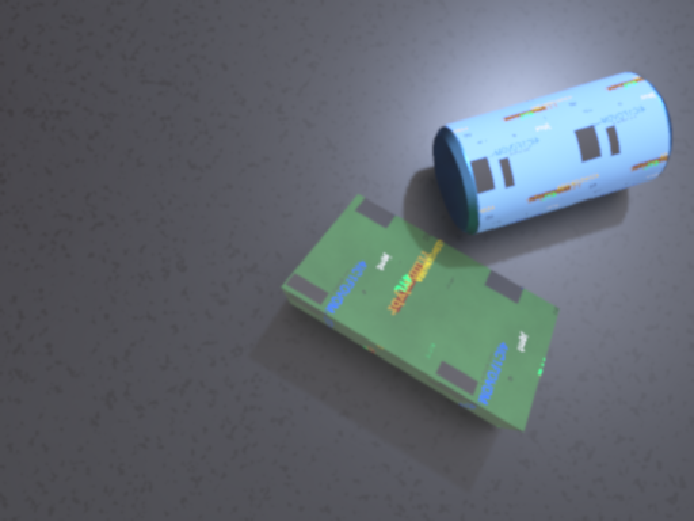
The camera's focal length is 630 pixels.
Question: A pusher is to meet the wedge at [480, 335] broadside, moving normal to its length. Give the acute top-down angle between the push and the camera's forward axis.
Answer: 31 degrees

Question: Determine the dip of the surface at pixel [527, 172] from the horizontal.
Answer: 28 degrees

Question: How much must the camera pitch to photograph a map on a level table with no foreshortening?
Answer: 12 degrees

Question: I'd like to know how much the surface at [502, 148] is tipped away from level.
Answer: 2 degrees

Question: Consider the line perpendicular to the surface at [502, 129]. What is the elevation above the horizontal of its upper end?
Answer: 68 degrees

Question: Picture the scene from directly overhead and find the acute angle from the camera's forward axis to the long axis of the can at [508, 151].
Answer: 73 degrees

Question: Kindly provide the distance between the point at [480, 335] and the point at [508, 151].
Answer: 10cm

